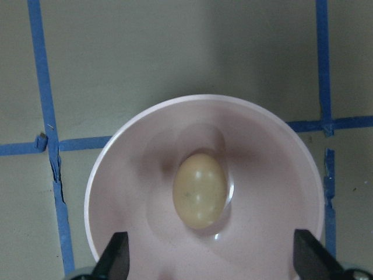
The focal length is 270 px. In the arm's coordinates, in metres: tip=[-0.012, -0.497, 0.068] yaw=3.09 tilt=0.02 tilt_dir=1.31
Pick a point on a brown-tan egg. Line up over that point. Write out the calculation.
Brown-tan egg: pixel (199, 189)
Spot straight below the gripper: (205, 212)
Offset right in the picture ≈ -0.004 m
Offset up in the picture ≈ 0.017 m
Picture right, in the arm's axes = (cos(yaw), sin(yaw)) = (cos(3.09), sin(3.09)) = (-0.999, 0.052)
Picture up, in the arm's axes = (-sin(yaw), cos(yaw)) = (-0.052, -0.999)
Move = offset right × picture right + offset up × picture up = -0.004 × (-0.999, 0.052) + 0.017 × (-0.052, -0.999) = (0.003, -0.017) m
Goal = tip + move = (-0.012, -0.497) + (0.003, -0.017) = (-0.009, -0.514) m
Length of the move = √(0.003² + (-0.017)²) = 0.017 m
Lined up before the move (within 0.02 m)? 0.017 < 0.02, so yes
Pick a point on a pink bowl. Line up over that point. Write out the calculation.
Pink bowl: pixel (274, 174)
Spot straight below the gripper: (205, 212)
Offset right in the picture ≈ 0.055 m
Offset up in the picture ≈ 0.025 m
Picture right, in the arm's axes = (cos(yaw), sin(yaw)) = (cos(3.09), sin(3.09)) = (-0.999, 0.052)
Picture up, in the arm's axes = (-sin(yaw), cos(yaw)) = (-0.052, -0.999)
Move = offset right × picture right + offset up × picture up = 0.055 × (-0.999, 0.052) + 0.025 × (-0.052, -0.999) = (-0.056, -0.022) m
Goal = tip + move = (-0.012, -0.497) + (-0.056, -0.022) = (-0.068, -0.519) m
Length of the move = √((-0.056)² + (-0.022)²) = 0.060 m
Lined up before the move (within 0.02 m)? 0.060 ≥ 0.02, so no
